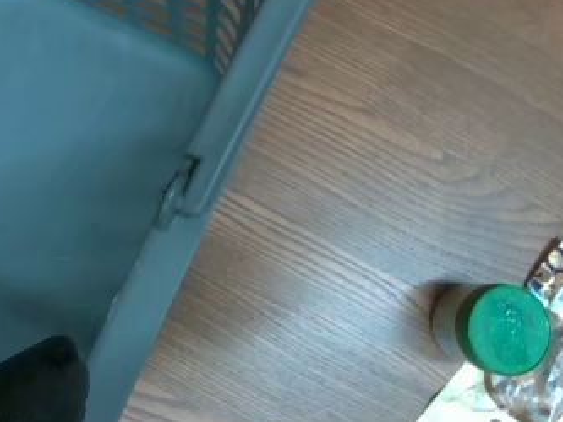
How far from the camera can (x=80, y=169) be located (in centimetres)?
45.3

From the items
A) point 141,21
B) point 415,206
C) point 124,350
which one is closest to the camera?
point 124,350

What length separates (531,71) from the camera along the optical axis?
502 mm

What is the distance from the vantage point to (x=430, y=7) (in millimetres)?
503

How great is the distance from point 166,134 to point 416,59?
0.23 metres

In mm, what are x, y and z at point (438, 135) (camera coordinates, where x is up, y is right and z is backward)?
(69, 145, -489)

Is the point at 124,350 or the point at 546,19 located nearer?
the point at 124,350

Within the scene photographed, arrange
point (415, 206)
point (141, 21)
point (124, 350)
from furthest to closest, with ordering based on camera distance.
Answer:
1. point (415, 206)
2. point (141, 21)
3. point (124, 350)

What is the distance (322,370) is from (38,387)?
39.1cm

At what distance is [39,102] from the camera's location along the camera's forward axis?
1.501ft

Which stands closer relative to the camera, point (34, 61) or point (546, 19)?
point (34, 61)

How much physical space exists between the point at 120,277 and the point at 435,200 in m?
0.27

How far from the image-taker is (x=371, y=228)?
47.5 cm

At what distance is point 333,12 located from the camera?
49.7cm

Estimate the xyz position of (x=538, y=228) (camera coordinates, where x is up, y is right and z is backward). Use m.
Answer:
(-0.017, 0.239, -0.484)

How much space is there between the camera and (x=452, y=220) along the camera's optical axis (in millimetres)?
480

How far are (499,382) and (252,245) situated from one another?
24.1cm

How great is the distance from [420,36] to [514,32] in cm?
9.9

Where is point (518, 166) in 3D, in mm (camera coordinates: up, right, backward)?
(42, 223, -489)

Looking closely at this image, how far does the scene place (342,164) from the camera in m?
0.48

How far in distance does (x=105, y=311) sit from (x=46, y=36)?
0.735ft

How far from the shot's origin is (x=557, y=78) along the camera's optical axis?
1.648ft

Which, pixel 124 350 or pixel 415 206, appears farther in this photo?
pixel 415 206
